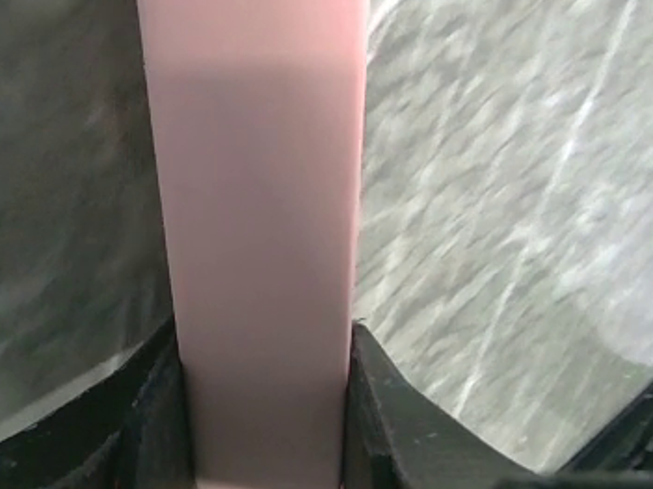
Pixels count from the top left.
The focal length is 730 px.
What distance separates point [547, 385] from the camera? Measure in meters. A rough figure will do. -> 0.35 m
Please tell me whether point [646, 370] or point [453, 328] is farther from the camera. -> point [646, 370]
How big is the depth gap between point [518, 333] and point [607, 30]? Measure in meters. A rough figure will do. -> 0.07 m
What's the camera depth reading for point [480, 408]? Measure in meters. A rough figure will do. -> 0.30 m
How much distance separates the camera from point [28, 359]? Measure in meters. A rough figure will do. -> 0.13 m
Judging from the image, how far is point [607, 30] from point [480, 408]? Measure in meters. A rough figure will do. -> 0.15 m
